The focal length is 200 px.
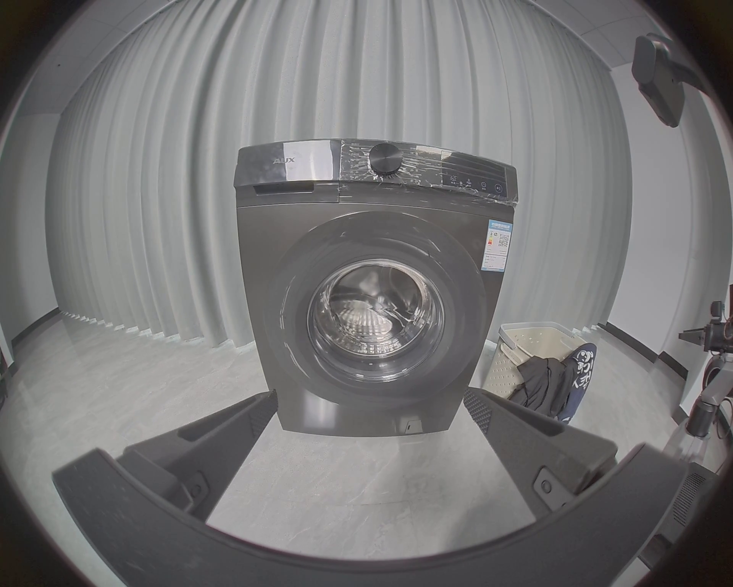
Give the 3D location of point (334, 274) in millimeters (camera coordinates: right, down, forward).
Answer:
(-60, -35, 375)

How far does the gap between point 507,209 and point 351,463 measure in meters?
0.80

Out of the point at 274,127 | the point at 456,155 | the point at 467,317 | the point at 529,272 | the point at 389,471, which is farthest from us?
the point at 529,272

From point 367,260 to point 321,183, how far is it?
0.16 metres

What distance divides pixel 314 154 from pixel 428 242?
0.845ft

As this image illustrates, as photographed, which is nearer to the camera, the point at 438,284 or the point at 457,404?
the point at 438,284

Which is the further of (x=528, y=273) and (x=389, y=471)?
(x=528, y=273)

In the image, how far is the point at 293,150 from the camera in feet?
0.99

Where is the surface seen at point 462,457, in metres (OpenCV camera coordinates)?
(0.324, 0.548, 0.504)

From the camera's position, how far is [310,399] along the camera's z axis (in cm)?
50.6

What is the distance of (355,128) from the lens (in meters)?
0.73

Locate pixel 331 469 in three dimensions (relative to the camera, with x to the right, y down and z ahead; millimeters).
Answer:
(-104, 540, 478)

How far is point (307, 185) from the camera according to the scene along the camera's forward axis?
326 mm

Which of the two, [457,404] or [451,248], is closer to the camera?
[451,248]

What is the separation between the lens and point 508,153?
726mm

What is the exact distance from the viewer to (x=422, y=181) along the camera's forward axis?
1.053 feet

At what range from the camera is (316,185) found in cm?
32.2

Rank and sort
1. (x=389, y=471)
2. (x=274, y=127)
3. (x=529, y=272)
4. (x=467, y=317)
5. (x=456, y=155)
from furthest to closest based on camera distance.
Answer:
(x=529, y=272) → (x=274, y=127) → (x=389, y=471) → (x=467, y=317) → (x=456, y=155)

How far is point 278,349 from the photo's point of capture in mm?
412

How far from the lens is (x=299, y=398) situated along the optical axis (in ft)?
1.66

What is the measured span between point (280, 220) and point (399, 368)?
1.393ft

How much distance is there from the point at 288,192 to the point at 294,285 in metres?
0.17

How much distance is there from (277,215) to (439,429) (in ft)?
2.62
